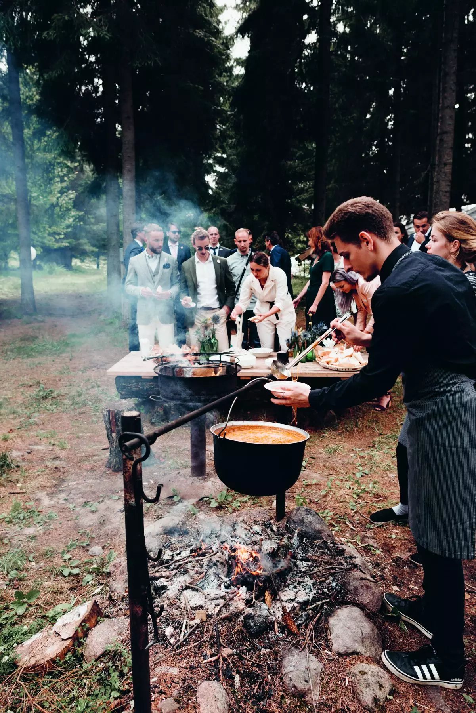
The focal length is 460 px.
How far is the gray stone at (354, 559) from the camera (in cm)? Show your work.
Edges: (342, 543), (371, 575)
Actual size ≈ 29.4 cm
Size in pixels = √((371 - 342)² + (575 - 543)²) = 43 px
Distance from the camera = focal length × actual size / size in pixels = 460 × 29.4 / 43 = 314.5 cm
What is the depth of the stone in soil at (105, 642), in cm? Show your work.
Edges: (83, 651), (129, 620)
Actual size ≈ 29.8 cm
Size in pixels = √((129 - 83)² + (651 - 620)²) = 55 px
Distance from the camera = focal length × actual size / size in pixels = 460 × 29.8 / 55 = 249.2 cm
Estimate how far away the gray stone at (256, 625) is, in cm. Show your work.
Edges: (243, 625), (273, 625)
Actual size ≈ 16.7 cm
Size in pixels = 273 - 243 = 30 px
Distance from the camera = focal length × actual size / size in pixels = 460 × 16.7 / 30 = 256.1 cm
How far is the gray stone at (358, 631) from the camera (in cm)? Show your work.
Edges: (330, 636), (380, 636)
Actual size ≈ 27.7 cm
Size in pixels = 380 - 330 = 50 px
Distance from the camera = focal length × actual size / size in pixels = 460 × 27.7 / 50 = 254.8 cm
